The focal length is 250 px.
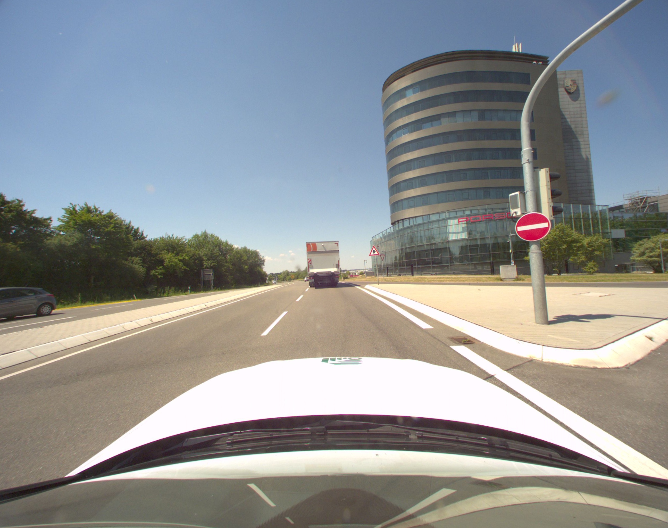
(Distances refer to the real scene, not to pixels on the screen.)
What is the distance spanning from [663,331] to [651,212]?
212 ft

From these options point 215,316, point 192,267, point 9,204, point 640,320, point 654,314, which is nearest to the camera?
point 640,320

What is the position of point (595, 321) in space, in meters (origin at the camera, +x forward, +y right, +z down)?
(5.43, 5.59, 1.27)

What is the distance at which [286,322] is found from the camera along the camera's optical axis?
23.3 ft

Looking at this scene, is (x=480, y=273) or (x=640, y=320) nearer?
(x=640, y=320)

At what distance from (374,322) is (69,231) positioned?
118 feet

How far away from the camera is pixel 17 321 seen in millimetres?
10986

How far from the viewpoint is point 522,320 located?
562cm

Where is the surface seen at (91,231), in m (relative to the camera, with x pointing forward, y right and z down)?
(27.65, -27.34, -3.34)

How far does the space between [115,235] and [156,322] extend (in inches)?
1214

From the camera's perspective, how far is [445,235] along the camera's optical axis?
1425 inches

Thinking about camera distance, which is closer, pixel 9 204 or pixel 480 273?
pixel 9 204

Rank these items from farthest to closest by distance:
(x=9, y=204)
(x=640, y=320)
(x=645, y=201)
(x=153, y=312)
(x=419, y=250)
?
(x=645, y=201)
(x=419, y=250)
(x=9, y=204)
(x=153, y=312)
(x=640, y=320)

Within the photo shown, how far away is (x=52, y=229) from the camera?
26.7 metres

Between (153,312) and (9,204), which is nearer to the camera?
(153,312)

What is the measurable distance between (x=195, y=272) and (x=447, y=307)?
158 ft

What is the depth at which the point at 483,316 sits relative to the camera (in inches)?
240

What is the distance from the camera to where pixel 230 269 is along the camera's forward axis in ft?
198

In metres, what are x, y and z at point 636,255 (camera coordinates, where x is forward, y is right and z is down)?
(36.21, 43.13, -0.93)

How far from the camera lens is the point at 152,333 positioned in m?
6.43

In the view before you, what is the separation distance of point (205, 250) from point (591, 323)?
2169 inches

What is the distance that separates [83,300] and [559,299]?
37736mm

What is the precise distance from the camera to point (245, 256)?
6447 centimetres
